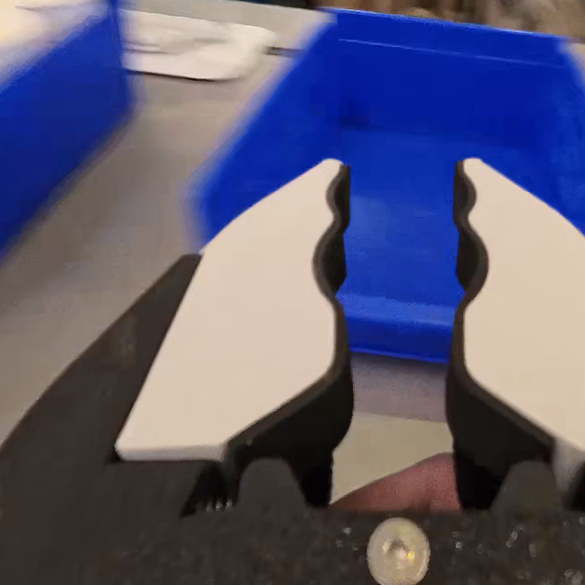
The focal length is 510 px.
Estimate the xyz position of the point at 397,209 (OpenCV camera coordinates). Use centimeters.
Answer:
(8.2, -6.5, 37.7)

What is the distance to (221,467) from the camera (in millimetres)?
70

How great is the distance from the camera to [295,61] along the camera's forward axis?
0.33 meters

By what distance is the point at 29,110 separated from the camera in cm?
35.2

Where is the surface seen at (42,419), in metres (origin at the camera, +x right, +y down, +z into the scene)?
(-0.030, 0.015, 0.078)

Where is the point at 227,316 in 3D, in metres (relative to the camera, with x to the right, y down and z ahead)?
(-0.009, 0.003, 0.086)

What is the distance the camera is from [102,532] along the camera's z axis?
65 millimetres

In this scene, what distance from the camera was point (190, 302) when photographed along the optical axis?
9.0 cm

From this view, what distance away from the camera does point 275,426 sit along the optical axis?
71 mm

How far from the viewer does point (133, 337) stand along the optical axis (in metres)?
0.09

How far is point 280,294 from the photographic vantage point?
0.289 feet

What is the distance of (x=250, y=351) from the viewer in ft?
0.26
